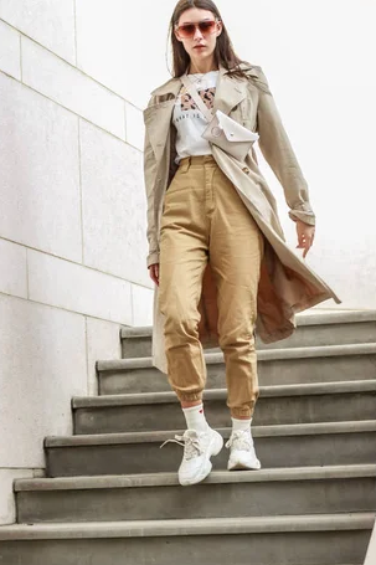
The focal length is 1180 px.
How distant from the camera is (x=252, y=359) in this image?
445 cm

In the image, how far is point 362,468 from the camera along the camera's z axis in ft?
14.1

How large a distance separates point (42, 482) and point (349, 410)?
1.30 metres

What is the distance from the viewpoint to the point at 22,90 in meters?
5.25

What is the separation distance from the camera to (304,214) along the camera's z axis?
4.66m

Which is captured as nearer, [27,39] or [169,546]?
[169,546]

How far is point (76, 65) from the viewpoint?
5852mm

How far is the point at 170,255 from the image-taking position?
453 centimetres

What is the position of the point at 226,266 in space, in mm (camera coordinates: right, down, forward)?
(148, -62, 4535)

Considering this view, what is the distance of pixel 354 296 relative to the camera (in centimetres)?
771

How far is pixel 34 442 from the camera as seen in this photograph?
4982 millimetres

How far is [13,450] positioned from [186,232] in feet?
3.80

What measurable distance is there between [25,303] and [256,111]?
4.21 ft

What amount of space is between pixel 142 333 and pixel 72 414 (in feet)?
2.44

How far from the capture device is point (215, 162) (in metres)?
4.62

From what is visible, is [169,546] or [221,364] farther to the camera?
[221,364]

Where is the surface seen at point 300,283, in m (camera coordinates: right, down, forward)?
(0.46, 0.01, 4.75)

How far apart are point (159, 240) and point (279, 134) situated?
2.15 feet

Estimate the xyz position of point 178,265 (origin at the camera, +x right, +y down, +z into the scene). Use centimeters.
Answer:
(-4, -7, 450)

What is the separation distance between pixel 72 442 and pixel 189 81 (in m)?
1.59
